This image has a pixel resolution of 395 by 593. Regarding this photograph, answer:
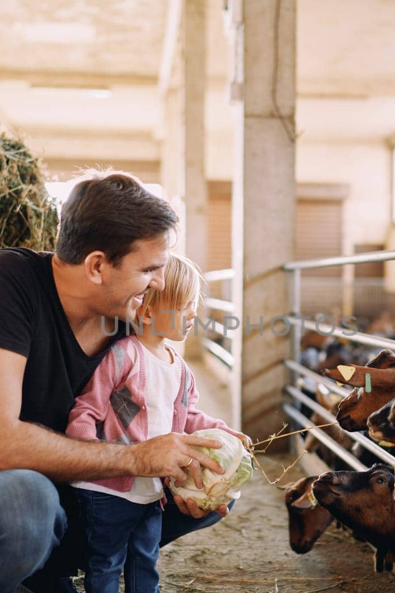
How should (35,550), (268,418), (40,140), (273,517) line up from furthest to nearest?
(40,140)
(268,418)
(273,517)
(35,550)

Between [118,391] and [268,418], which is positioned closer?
[118,391]

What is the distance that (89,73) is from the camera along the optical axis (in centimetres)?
1393

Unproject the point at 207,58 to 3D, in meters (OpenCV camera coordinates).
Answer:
(0.15, -3.40, 10.58)

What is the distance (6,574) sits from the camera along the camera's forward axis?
1.75m

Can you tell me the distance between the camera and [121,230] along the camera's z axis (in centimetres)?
198

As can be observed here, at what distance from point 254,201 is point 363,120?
12.8m

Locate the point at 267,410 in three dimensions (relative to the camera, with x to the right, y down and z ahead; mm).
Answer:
(460, 749, 4754)

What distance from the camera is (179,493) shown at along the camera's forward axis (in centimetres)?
202

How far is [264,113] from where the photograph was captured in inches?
185

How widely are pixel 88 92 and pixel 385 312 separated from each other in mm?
7576

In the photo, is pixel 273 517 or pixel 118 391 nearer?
pixel 118 391

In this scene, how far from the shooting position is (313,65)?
12951 millimetres

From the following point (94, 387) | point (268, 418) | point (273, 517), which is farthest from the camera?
point (268, 418)

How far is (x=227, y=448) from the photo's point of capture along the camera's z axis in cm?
201

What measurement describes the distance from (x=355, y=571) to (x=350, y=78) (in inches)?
485

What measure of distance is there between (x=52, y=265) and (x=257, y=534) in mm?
1655

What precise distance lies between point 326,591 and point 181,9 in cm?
883

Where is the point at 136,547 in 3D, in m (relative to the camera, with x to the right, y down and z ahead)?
(-0.18, 0.73, 2.12)

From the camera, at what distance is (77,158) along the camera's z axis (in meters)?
18.8

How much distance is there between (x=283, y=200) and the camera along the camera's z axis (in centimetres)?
473

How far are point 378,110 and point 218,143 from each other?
375 centimetres

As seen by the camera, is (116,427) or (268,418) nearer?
(116,427)
